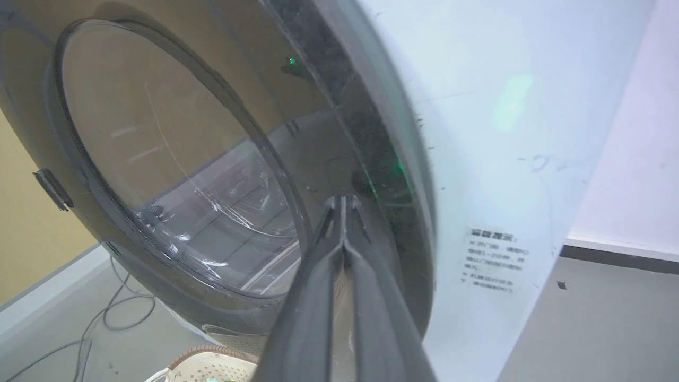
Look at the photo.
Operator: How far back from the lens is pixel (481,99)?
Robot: 104 millimeters.
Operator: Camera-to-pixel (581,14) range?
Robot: I'd say 79 millimeters.
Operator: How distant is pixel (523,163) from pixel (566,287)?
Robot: The distance is about 725 millimeters.
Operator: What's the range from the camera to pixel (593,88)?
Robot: Around 87 millimeters.
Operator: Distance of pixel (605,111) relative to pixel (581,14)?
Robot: About 35 millimeters, straight-line.
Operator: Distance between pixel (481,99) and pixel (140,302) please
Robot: They're about 961 millimeters apart.
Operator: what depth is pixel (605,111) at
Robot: Roughly 89 millimeters.
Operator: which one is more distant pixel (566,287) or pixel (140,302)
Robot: Pixel (140,302) is deeper.
